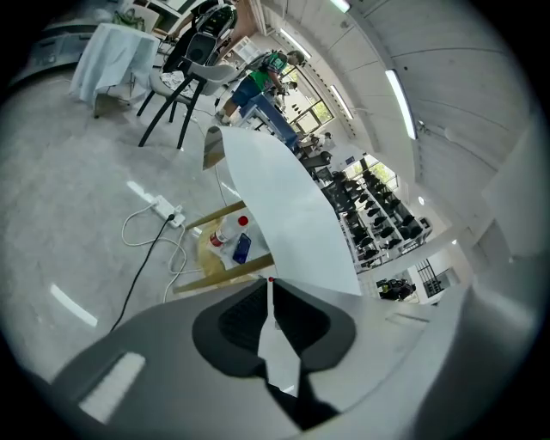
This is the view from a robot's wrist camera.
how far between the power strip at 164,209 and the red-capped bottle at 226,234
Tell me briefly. Around 53.5 cm.
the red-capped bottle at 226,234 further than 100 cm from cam No.
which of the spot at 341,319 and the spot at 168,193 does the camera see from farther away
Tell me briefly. The spot at 168,193, I'd say.
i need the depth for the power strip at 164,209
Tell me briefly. It's 65.2 cm away.
